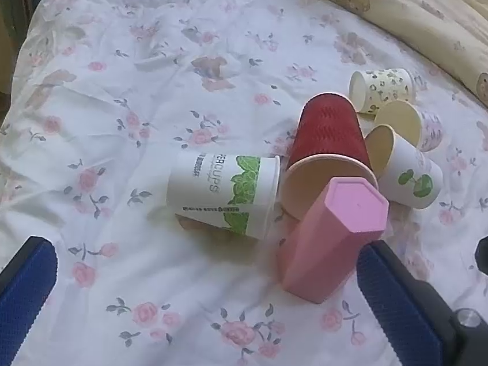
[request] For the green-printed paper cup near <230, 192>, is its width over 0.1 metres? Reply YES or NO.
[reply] NO
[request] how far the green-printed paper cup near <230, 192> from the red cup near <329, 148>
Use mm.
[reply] 90 millimetres
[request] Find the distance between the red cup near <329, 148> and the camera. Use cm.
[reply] 27.8 centimetres
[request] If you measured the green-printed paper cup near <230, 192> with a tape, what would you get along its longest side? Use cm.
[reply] 8.3 centimetres
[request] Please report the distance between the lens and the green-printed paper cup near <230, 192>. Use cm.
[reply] 26.1 centimetres
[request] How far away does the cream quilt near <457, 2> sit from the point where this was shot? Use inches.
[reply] 23.0 inches
